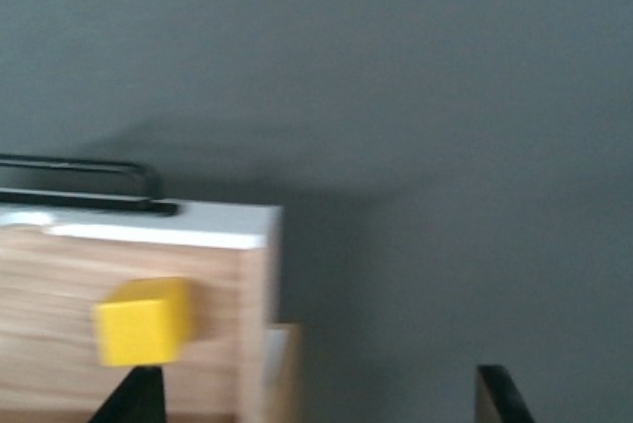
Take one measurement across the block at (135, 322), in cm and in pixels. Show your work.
True size ≈ 7.8 cm
Opposite edges: (94, 325), (195, 319)
Size in pixels = √((195 − 94)² + (325 − 319)²) = 101 px
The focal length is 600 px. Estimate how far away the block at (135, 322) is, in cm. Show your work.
Distance from the camera = focal length × true size / size in pixels = 600 × 7.8 / 101 = 46.3 cm
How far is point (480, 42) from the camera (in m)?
0.527
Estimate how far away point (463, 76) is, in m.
0.535
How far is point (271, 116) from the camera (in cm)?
54.7
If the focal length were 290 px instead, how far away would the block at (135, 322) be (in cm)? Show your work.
Distance from the camera = focal length × true size / size in pixels = 290 × 7.8 / 101 = 22.4 cm
